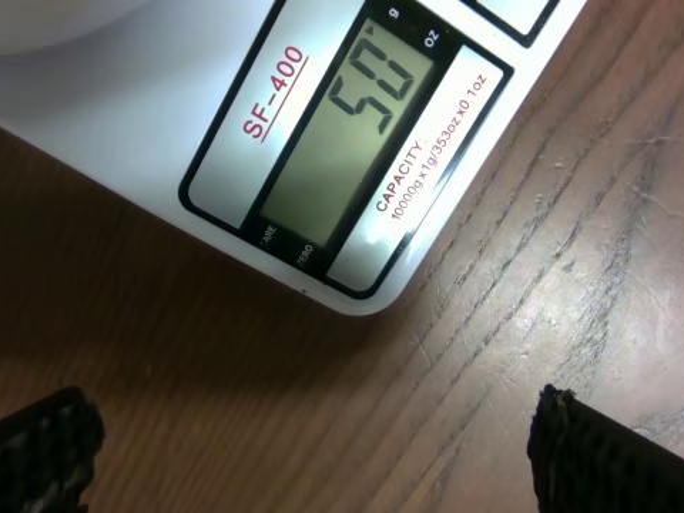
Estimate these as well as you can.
Give your best guess for how wide the display near (368, 99) is.

1.9cm.

So how far away from us is the scale near (292, 121) in this picture?

11.2cm.

How long is it, the display near (368, 99)?

5.2cm.

Tell me the distance between the camera and the display near (368, 99).

11.2cm.

